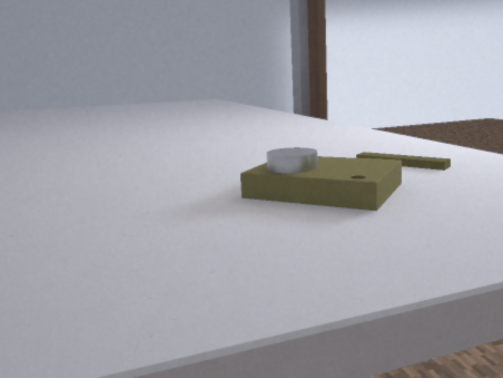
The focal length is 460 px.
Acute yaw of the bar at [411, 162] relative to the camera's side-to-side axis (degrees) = 41
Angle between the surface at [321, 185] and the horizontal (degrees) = 90
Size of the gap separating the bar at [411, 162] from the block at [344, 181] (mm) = 67
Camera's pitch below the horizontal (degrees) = 14
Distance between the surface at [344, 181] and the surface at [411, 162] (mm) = 156
